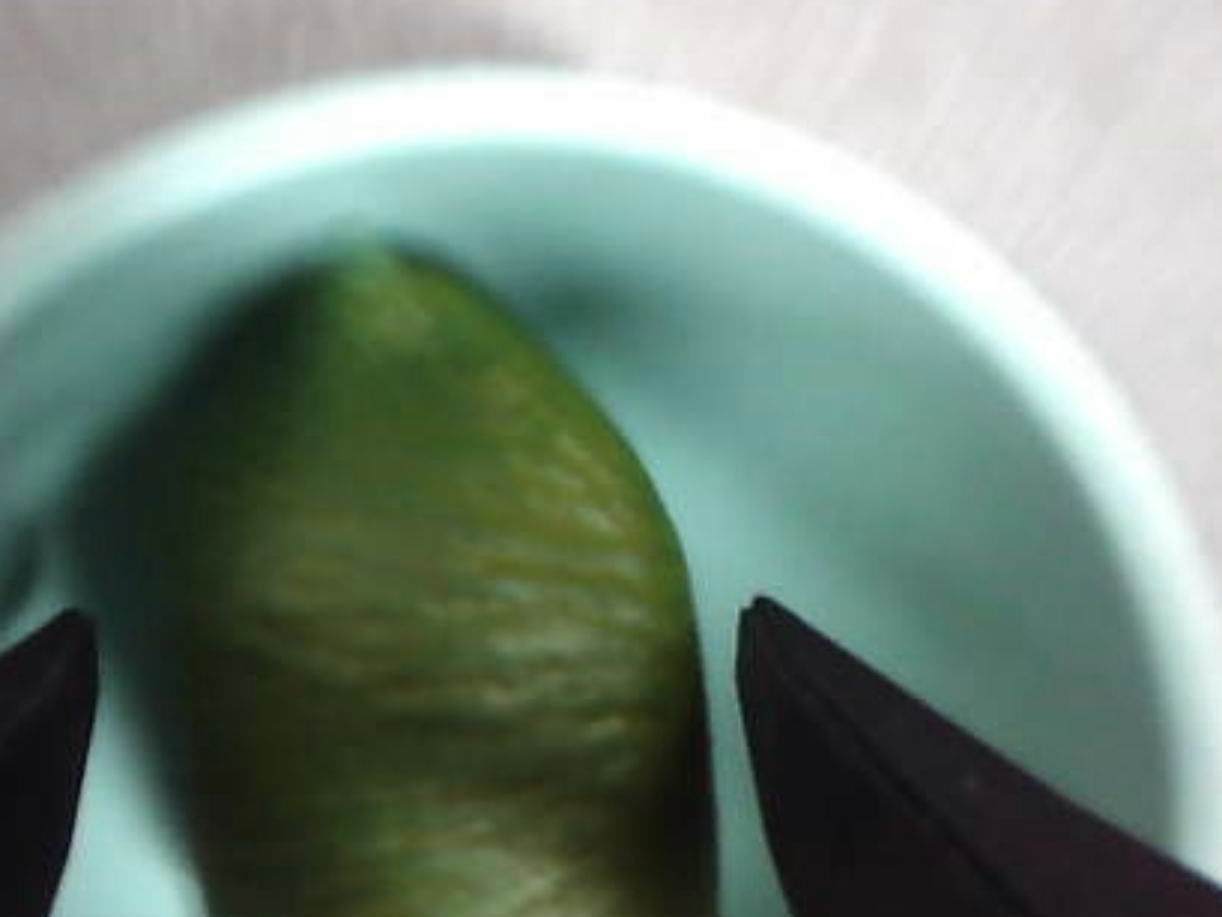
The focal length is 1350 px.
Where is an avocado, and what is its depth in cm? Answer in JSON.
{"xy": [431, 646], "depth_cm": 10.5}
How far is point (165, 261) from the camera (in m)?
0.112
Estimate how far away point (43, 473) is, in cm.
12.9
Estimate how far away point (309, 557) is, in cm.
10.8
